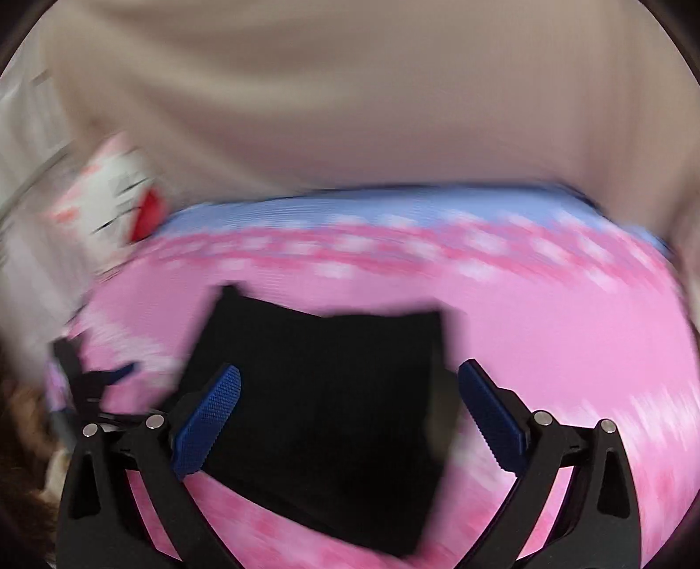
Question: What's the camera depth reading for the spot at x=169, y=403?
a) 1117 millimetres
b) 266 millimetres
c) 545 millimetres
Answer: b

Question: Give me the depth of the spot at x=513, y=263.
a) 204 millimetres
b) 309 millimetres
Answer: b

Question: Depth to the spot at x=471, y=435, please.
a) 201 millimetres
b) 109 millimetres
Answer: a

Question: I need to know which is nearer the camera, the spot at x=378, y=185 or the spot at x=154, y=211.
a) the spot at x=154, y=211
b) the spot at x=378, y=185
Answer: b

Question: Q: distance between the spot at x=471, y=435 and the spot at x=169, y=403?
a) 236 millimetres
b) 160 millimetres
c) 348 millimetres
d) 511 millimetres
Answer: c

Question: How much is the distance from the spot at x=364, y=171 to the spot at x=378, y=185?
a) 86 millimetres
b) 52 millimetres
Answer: b

